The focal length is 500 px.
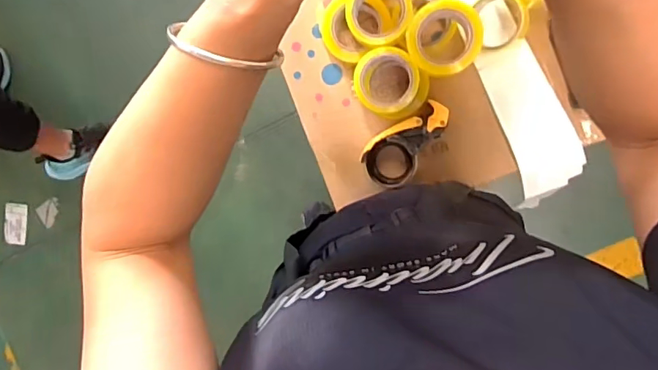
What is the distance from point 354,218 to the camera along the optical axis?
52.2 centimetres

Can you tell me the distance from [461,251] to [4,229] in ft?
5.66

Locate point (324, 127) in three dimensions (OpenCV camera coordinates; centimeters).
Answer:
(-0.7, -10.6, 91.5)

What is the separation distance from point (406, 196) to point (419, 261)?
199mm

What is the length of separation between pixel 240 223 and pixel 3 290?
0.86 metres

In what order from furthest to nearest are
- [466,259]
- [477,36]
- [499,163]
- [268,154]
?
1. [268,154]
2. [499,163]
3. [477,36]
4. [466,259]

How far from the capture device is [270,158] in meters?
1.49

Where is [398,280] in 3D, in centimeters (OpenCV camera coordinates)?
(4.3, 6.0, 31.1)

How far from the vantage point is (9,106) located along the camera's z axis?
45.78 inches

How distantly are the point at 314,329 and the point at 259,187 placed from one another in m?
1.24

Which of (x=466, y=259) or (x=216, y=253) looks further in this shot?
(x=216, y=253)

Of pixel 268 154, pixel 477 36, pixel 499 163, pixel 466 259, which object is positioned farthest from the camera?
pixel 268 154

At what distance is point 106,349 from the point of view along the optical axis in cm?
29.9

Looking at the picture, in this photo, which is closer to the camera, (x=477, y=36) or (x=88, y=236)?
(x=88, y=236)

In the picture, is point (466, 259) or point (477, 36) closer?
point (466, 259)

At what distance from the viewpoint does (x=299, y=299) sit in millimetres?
308

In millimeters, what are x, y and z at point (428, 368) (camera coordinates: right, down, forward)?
(46, 84, 230)

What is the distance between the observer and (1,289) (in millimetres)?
1622

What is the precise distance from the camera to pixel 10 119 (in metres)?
1.17

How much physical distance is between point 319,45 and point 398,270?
2.150 feet

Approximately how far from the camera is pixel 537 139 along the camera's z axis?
2.928ft

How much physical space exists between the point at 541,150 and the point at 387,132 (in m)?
0.29

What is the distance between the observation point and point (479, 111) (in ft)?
2.85
